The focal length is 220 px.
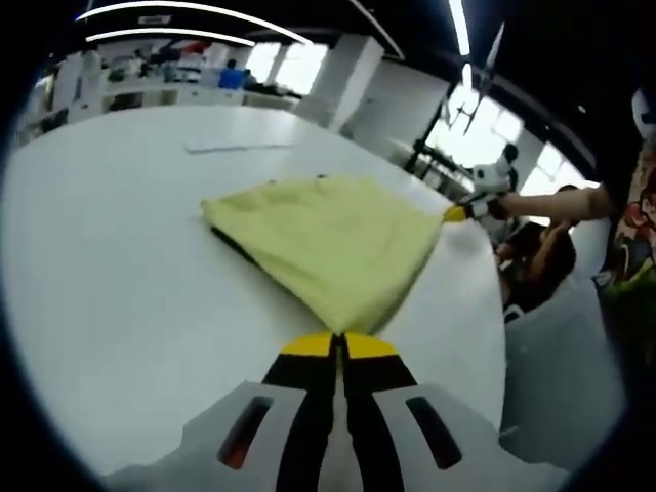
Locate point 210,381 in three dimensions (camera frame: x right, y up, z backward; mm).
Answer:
(-72, -81, -89)

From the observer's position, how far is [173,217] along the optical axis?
17.1 cm

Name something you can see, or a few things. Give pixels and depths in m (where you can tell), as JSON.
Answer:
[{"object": "white table", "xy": [103, 287]}, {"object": "grey chair", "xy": [563, 359]}, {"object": "thin pale strip", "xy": [236, 147], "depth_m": 0.370}, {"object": "pale yellow garment", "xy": [328, 241], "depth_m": 0.213}]

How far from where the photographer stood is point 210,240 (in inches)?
6.80

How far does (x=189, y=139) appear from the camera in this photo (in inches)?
12.97

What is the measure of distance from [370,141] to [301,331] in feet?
15.974

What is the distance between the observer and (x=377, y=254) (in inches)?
8.97

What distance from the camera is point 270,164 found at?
35.7 centimetres

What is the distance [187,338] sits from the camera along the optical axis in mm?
102

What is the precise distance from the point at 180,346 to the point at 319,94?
476.9cm

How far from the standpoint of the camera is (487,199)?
0.363 metres

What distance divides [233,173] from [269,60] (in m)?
6.547

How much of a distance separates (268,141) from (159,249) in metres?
0.403

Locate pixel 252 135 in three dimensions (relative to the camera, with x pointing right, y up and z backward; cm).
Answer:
(-20.9, 26.0, -46.9)

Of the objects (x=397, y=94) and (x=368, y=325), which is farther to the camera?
(x=397, y=94)

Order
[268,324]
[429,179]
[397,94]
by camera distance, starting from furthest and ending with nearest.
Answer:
1. [397,94]
2. [429,179]
3. [268,324]

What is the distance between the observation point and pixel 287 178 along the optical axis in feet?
1.089

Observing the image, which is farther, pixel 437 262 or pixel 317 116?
pixel 317 116
